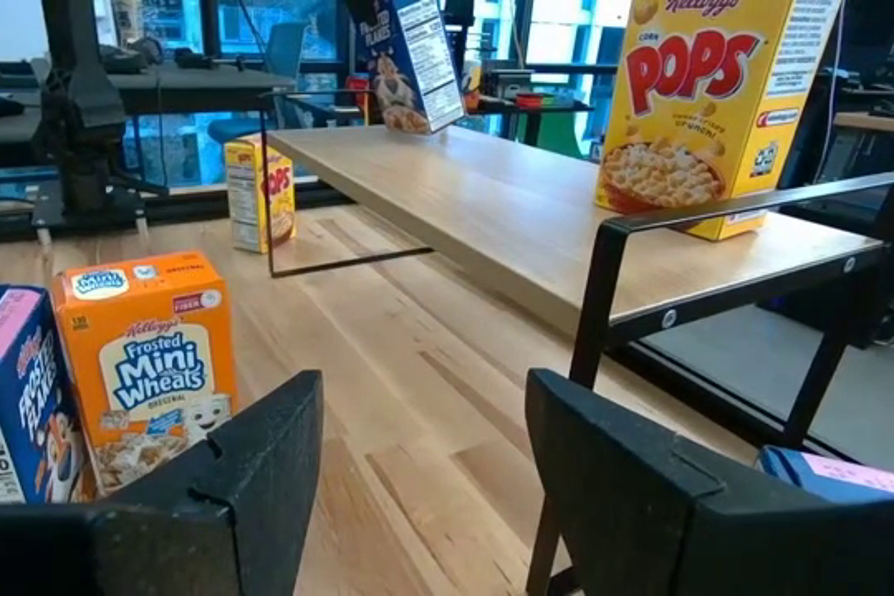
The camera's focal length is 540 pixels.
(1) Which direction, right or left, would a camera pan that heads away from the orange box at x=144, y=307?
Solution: right
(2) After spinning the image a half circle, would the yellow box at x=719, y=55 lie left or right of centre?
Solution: left
